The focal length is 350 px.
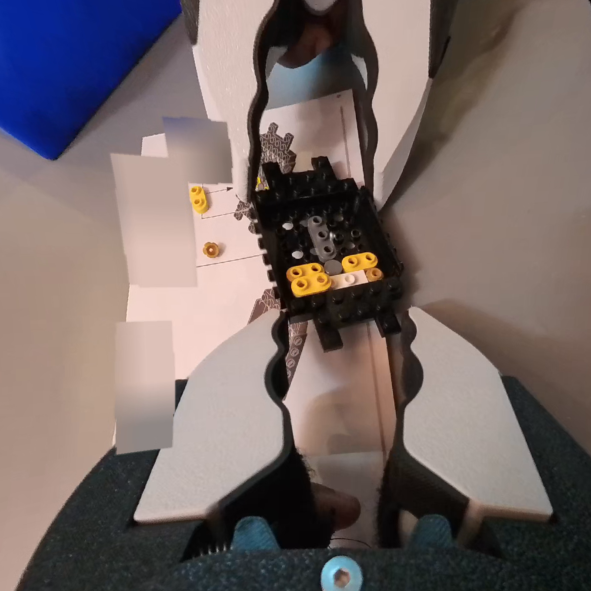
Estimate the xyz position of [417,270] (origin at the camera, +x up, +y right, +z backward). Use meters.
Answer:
(0.011, 0.057, -0.156)

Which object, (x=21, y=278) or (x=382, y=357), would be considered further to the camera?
(x=21, y=278)

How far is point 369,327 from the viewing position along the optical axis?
15.0 centimetres

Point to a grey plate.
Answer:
(322, 236)

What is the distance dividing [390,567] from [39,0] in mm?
296

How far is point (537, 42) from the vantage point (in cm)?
18.6

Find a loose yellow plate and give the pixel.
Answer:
(198, 198)

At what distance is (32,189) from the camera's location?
0.258 m

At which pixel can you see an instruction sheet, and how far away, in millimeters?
[224,311], 177 millimeters

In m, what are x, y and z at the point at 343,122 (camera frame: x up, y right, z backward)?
(0.092, 0.029, -0.200)

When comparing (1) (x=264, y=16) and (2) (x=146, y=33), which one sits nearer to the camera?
(1) (x=264, y=16)

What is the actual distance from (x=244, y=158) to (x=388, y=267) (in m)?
0.075

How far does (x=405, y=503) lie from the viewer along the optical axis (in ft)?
0.224

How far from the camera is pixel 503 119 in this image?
0.174 m

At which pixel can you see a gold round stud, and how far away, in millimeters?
[374, 274], 148 millimeters

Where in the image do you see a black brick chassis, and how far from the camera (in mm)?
[334,304], 140 mm

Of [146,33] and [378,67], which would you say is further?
[146,33]

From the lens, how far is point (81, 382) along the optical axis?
187mm

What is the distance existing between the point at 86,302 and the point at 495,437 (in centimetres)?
20.9

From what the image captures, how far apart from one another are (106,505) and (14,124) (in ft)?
0.816

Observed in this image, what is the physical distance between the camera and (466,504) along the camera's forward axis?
5.5 cm

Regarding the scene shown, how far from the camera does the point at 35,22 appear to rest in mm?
225
